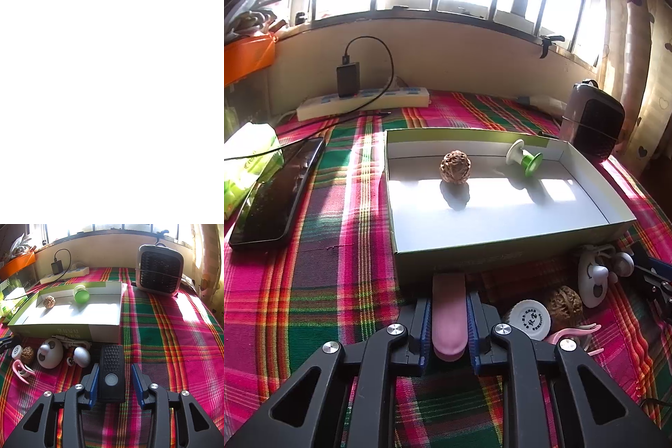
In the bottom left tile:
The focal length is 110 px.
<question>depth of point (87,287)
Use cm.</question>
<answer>23.3 cm</answer>
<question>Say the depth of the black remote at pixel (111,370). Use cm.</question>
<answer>10.5 cm</answer>
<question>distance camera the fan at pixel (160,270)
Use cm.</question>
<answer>19.2 cm</answer>
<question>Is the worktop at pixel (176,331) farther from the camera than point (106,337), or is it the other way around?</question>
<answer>the worktop at pixel (176,331)</answer>
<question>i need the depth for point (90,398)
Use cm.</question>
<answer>6.9 cm</answer>
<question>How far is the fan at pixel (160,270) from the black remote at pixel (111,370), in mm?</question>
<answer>235 mm</answer>
